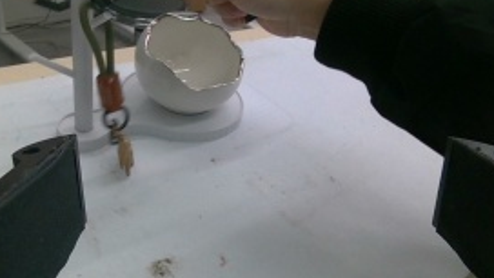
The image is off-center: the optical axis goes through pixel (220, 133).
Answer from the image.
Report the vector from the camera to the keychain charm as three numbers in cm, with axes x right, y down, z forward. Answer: (-9.7, 2.2, 40.9)
